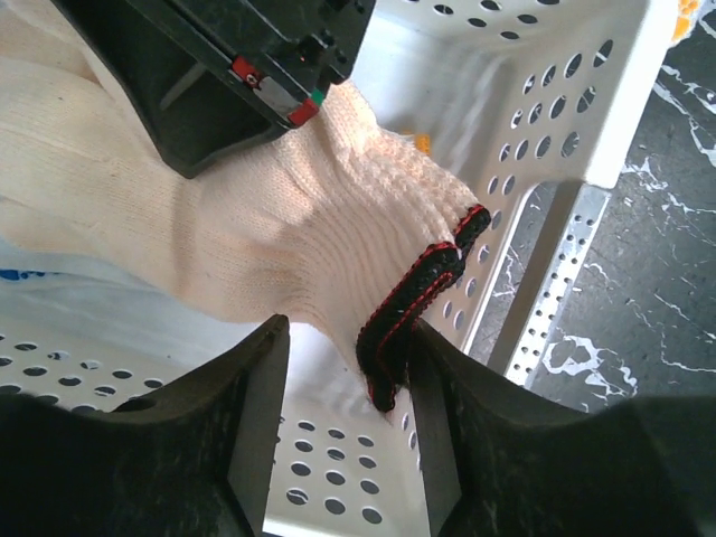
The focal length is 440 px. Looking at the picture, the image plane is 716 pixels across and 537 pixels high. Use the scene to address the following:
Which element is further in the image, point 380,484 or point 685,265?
point 685,265

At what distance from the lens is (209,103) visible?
12.6cm

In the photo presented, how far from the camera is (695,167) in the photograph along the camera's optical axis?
8.51 inches

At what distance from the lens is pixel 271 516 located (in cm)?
15.1

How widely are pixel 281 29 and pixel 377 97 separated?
0.429ft

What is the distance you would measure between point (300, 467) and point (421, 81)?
0.177 metres

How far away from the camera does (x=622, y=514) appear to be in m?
0.036

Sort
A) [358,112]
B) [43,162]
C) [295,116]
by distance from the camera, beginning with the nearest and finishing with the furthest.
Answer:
[295,116], [358,112], [43,162]

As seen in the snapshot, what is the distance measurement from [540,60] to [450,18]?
42 millimetres

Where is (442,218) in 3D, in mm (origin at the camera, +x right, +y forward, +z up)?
(25, 117, 14)

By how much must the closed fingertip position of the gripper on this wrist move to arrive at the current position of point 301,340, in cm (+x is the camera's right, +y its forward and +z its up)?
(-2.4, 7.4, -1.6)

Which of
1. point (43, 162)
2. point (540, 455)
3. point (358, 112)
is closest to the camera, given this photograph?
point (540, 455)

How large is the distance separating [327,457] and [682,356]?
0.199 metres

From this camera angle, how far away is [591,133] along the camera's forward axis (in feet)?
0.438

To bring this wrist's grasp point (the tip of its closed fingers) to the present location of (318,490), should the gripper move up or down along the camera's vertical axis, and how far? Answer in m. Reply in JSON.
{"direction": "down", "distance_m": 0.066}

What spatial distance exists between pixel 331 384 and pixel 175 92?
15.6 cm

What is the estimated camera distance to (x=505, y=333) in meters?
0.149

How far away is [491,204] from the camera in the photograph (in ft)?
0.613

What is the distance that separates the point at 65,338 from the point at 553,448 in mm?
234

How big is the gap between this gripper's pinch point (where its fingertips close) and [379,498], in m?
0.077

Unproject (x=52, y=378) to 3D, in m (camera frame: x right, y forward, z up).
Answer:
(-0.126, 0.183, -0.045)

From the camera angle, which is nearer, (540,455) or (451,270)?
(540,455)

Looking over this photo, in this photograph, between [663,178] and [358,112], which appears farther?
[663,178]

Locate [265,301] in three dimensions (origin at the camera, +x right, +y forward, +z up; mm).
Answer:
(-30, 158, -10)

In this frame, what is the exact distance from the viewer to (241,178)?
0.140m

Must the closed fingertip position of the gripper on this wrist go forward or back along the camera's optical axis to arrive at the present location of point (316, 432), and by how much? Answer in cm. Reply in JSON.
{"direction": "forward", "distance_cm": 5.6}

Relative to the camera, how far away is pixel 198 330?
0.221 m
